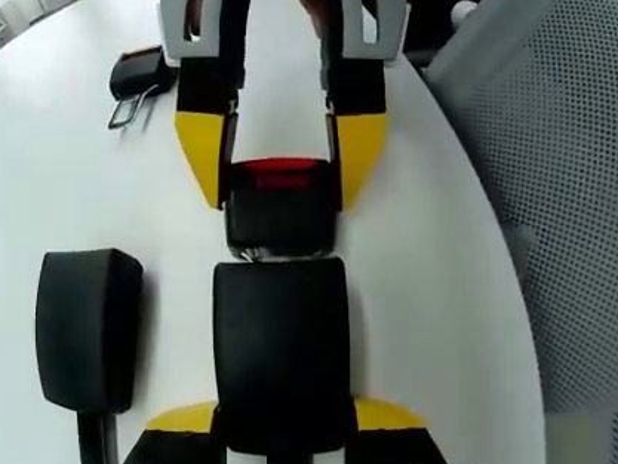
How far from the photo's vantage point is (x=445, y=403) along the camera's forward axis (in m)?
0.118

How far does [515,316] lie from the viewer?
0.135m

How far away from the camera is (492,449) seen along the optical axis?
0.106 m

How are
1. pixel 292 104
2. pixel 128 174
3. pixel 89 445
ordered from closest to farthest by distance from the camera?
pixel 89 445 < pixel 128 174 < pixel 292 104

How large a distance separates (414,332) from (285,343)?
0.066 metres

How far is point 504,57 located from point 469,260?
14.8cm

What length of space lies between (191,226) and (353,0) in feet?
0.421

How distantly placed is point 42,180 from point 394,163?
239 millimetres

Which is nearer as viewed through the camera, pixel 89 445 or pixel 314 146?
pixel 89 445

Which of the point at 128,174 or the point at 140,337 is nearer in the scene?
the point at 140,337

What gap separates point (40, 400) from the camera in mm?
104

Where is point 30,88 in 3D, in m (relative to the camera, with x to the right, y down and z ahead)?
(-0.308, -0.170, 0.221)

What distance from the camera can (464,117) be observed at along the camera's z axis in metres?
0.208

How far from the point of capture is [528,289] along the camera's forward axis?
167mm

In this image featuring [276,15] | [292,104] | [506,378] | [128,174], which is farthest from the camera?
[276,15]

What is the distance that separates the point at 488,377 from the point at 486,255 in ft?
0.207

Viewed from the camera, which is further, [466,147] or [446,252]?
[466,147]

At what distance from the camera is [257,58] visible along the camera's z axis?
213 millimetres

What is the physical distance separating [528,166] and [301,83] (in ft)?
0.533

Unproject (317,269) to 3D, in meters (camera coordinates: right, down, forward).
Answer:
(0.003, 0.013, 0.109)

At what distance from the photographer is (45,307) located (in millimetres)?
99

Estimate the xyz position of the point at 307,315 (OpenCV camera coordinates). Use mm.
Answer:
(0, 28, 103)

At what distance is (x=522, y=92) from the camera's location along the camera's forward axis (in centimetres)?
16.0
